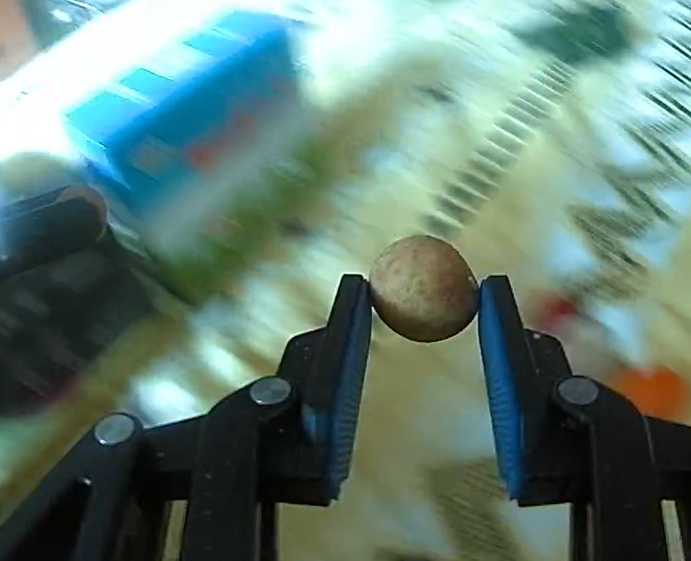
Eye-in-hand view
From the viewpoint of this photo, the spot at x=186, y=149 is 0.31 m away.
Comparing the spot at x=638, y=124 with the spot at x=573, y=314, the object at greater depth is the spot at x=638, y=124.
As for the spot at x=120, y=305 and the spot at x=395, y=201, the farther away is the spot at x=395, y=201.
